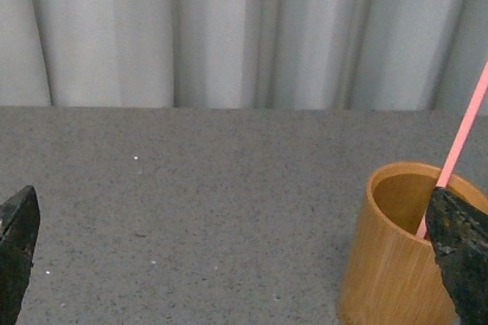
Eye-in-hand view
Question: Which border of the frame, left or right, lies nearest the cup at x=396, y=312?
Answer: Right

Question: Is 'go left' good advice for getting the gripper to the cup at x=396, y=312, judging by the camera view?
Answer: No

